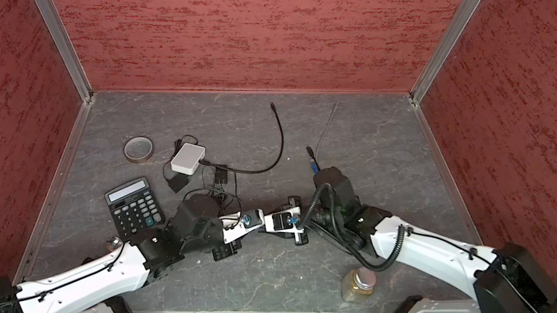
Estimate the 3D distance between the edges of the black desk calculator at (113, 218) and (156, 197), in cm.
12.0
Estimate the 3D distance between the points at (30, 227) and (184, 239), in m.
0.590
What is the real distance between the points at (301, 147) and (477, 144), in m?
0.490
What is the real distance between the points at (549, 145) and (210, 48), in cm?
90.0
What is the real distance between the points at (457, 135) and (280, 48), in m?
0.609
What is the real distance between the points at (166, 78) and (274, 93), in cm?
39.3
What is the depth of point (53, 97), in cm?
106.0
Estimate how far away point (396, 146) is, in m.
1.105
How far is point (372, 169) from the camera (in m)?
1.044
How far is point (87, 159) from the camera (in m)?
1.057
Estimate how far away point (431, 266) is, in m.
0.529
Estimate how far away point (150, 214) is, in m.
0.924
